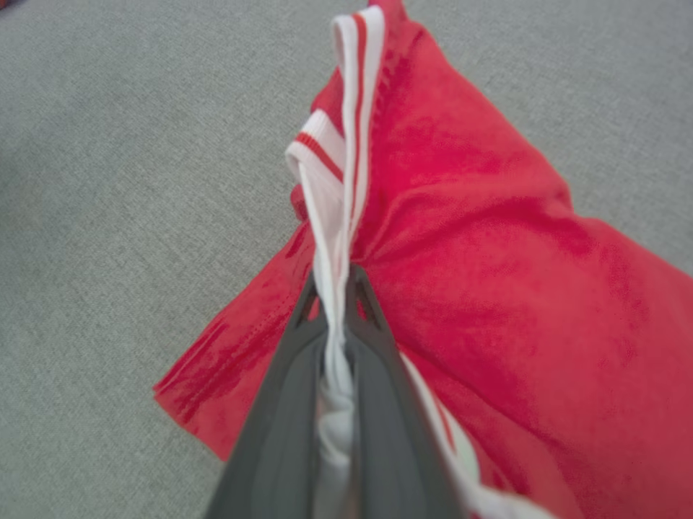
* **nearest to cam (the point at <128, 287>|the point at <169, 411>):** the point at <169, 411>
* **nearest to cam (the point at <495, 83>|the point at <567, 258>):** the point at <567, 258>
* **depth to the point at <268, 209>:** 16.6cm
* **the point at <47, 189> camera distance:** 18.7cm
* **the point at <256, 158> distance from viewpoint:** 17.5cm
